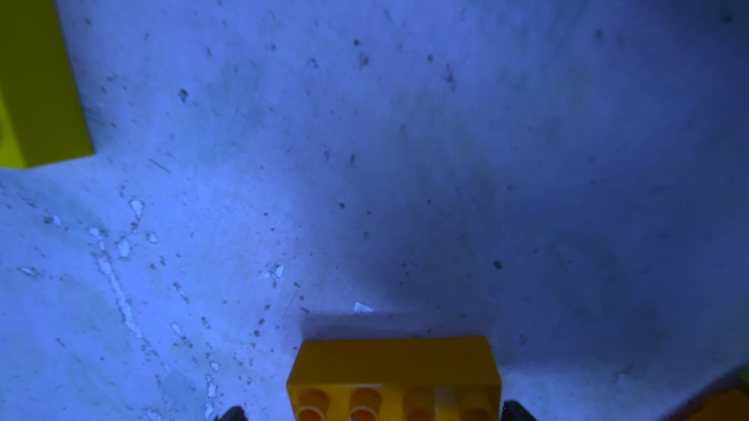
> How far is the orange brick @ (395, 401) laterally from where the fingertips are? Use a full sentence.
The off-center distance of the orange brick @ (395, 401) from the gripper centerline is 0.8 cm to the right.
